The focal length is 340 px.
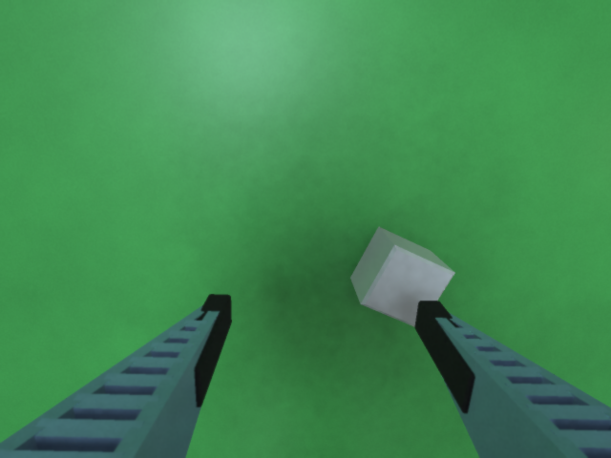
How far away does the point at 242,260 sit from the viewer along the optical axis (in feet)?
0.518

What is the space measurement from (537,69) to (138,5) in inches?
6.22

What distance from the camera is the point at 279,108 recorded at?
5.51 inches

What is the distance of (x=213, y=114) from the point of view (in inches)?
5.50

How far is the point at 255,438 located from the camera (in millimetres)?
188

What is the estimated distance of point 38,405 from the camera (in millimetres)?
177

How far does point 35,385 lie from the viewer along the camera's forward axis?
6.82 inches

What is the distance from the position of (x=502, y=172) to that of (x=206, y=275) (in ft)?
0.462

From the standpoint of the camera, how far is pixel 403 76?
13.8 cm

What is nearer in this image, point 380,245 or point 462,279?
point 380,245

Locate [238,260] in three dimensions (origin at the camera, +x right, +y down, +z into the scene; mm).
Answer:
(-31, 15, 158)

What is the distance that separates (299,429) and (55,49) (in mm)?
208

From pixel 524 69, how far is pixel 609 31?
1.37 inches

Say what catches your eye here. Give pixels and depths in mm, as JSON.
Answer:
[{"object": "block", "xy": [398, 276], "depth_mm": 133}]

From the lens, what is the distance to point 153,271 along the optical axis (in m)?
0.158

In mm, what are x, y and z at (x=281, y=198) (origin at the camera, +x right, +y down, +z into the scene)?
(-11, -13, 151)
